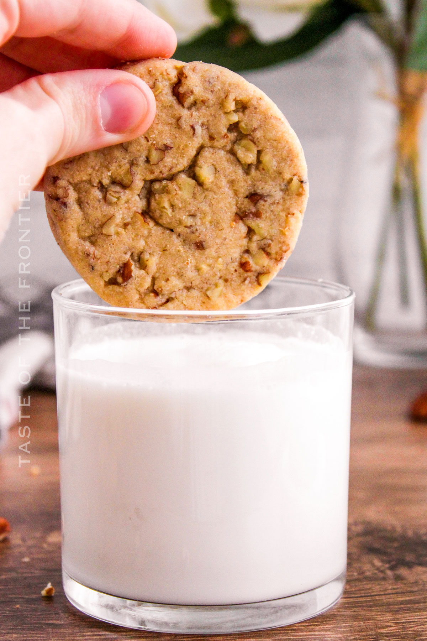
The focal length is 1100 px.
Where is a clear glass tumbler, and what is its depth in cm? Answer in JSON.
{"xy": [206, 458], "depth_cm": 28.6}
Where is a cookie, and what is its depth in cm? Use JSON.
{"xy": [185, 195], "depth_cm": 29.8}
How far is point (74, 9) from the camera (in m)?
0.28
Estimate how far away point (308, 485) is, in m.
0.30
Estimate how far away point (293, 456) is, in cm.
29.5
